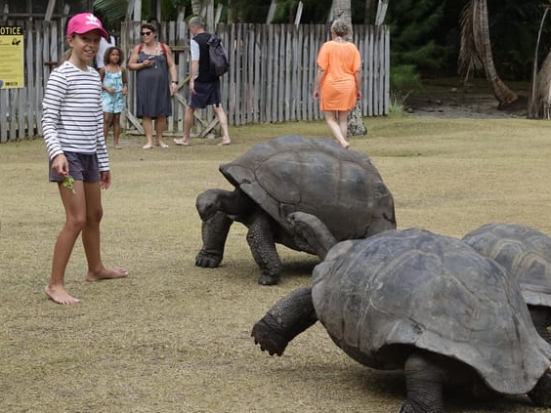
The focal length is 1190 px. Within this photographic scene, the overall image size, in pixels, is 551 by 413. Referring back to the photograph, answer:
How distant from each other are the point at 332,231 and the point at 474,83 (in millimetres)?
28232

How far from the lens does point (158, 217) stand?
11637 mm

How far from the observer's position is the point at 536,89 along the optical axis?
83.7 ft

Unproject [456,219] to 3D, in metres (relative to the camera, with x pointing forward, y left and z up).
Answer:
(11.45, -1.73, -0.12)

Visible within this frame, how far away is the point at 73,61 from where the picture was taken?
7915 mm

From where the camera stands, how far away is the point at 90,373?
614cm

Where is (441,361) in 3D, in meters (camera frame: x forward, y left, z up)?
(5.42, -0.75, -0.70)

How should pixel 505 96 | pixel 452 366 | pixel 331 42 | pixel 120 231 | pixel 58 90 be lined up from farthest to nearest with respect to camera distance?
pixel 505 96
pixel 331 42
pixel 120 231
pixel 58 90
pixel 452 366

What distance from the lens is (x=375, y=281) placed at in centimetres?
559

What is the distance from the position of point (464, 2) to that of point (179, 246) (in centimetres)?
2814

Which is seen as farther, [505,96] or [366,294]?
[505,96]

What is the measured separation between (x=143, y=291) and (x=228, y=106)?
552 inches

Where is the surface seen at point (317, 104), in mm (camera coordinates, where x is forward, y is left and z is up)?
(23512, -816, 1997)

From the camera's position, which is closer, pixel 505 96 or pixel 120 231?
pixel 120 231

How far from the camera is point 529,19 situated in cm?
3708

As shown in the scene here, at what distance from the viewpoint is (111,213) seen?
1181cm

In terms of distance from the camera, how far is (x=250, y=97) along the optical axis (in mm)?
22302

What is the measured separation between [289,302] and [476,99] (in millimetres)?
25907

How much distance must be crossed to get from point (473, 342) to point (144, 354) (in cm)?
200

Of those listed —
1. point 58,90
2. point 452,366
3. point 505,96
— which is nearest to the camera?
point 452,366

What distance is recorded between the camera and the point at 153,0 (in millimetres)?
25805

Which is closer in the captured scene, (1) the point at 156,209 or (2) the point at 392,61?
(1) the point at 156,209

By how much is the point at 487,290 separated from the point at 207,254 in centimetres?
395
